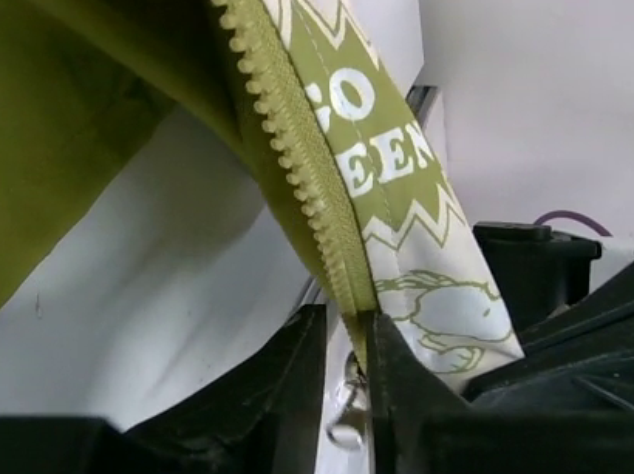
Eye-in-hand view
[request] How far does the spot at pixel [347, 184] lie from the point of view of this shot?
[reply] around 12.5 centimeters
[request] Is the zipper teeth at pixel [272, 111] less than 23 centimeters away from where the picture was taken? Return a boolean.
[reply] true
[request] Compare the depth of the spot at pixel [562, 460] and the spot at pixel [390, 213]; which is closer to the camera?
[reply] the spot at pixel [562, 460]
[request] I'm wondering how far the zipper teeth at pixel [272, 111] is from the spot at pixel [139, 36].
[reply] around 8.4 centimeters
[request] The spot at pixel [603, 173] and the spot at pixel [291, 110]: which one is nearer to the camera?
[reply] the spot at pixel [291, 110]
